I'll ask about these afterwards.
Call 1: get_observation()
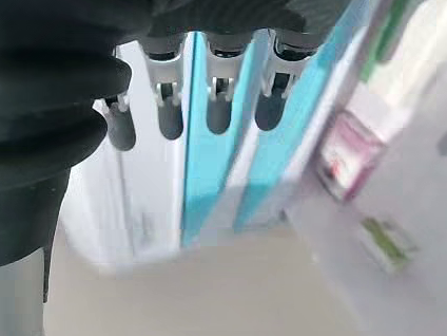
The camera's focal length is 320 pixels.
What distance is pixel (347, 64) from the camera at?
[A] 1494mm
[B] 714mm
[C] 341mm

[C] 341mm

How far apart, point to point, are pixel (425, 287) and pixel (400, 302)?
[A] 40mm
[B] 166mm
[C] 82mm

[A] 40mm

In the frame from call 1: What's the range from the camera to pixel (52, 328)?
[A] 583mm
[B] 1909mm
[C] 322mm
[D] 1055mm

[A] 583mm

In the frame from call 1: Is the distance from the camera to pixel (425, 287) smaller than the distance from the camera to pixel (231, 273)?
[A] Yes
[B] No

[A] Yes

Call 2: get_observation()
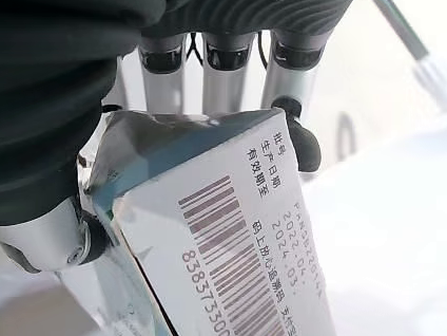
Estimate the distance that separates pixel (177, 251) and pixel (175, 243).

2mm

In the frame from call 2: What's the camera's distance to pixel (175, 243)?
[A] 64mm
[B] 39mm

[A] 64mm

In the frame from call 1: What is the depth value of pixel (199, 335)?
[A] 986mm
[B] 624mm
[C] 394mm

[B] 624mm

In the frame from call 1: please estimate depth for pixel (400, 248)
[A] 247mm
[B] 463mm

[B] 463mm

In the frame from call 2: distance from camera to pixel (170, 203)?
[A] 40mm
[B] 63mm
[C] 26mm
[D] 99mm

[B] 63mm

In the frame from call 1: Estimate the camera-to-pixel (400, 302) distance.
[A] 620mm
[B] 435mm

[B] 435mm

